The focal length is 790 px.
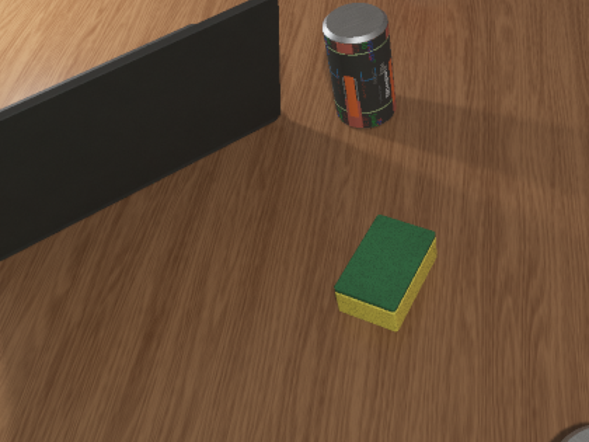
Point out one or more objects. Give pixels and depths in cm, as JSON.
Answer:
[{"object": "laptop", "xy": [105, 131], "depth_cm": 71.7}]

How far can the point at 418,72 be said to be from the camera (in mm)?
888

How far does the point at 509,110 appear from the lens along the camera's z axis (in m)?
0.825

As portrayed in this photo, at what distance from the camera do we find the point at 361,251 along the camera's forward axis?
0.692 metres

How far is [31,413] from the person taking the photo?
69.0 centimetres

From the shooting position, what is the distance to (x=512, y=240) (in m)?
0.716

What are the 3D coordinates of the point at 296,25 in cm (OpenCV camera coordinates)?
(0.3, -24.6, 98.3)

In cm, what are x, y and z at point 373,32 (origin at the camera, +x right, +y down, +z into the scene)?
(7.7, -18.3, 75.2)

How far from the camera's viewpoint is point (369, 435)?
24.50 inches

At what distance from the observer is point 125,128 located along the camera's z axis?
28.75 inches

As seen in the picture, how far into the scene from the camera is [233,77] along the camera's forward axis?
2.481 feet

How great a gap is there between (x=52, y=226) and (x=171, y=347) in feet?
0.639
